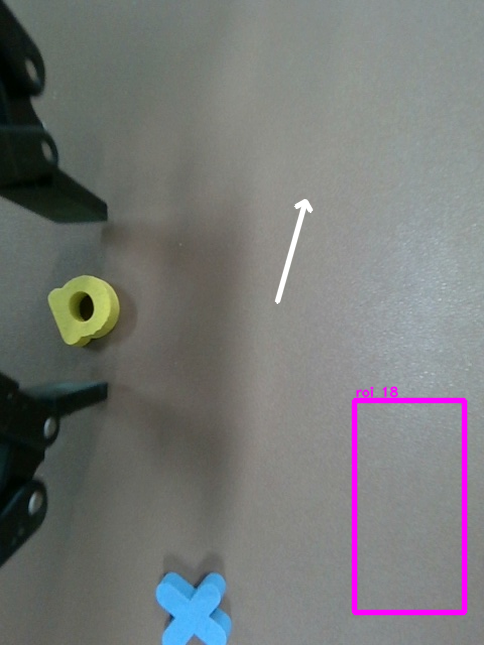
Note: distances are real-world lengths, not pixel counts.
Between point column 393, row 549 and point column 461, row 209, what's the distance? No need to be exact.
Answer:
5 in
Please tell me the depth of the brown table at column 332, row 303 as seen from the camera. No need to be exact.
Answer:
5 in
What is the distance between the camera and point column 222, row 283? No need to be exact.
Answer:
6 in
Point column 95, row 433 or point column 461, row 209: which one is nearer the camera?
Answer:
Point column 461, row 209
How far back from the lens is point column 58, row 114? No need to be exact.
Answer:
6 in
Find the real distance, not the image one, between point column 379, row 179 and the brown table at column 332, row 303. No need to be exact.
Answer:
2 in
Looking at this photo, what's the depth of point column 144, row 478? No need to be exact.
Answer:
6 in
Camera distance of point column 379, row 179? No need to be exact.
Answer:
5 in
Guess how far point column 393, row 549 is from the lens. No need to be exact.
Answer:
5 in
